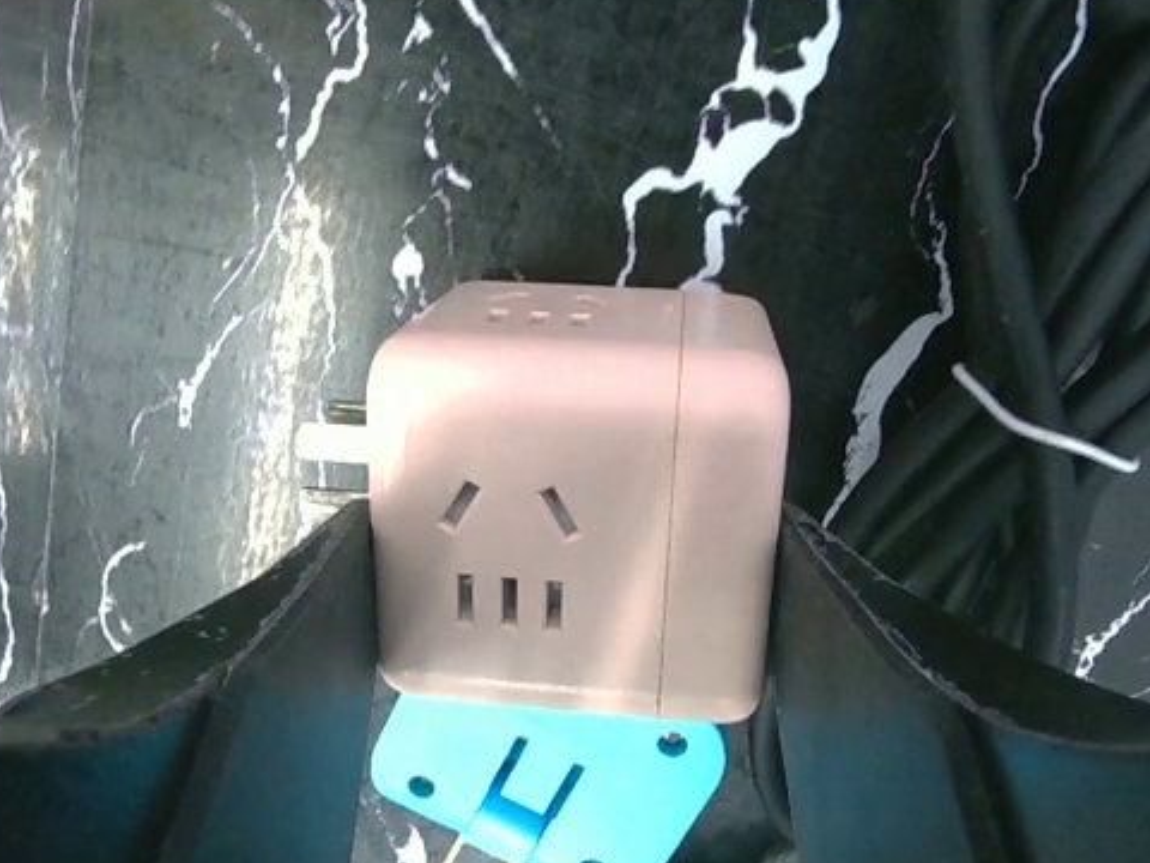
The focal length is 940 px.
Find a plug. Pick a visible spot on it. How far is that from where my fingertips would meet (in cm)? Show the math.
Where the fingertips would meet: pixel (575, 521), depth ~ 14.9 cm
Plug: pixel (580, 797), depth ~ 18.9 cm
Forward = object depth - fingertip depth = 18.9 - 14.9 = 4.0 cm
Right of the fingertips ~ 0.1 cm
Down from the fingertips ~ 6.1 cm
Distance = sqrt(forward**2 + right**2 + down**2) = sqrt(4.0**2 + 0.1**2 + 6.1**2) = 7.3 cm
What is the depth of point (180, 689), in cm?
7.6
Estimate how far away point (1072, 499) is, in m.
0.145
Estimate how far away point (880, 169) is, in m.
0.164
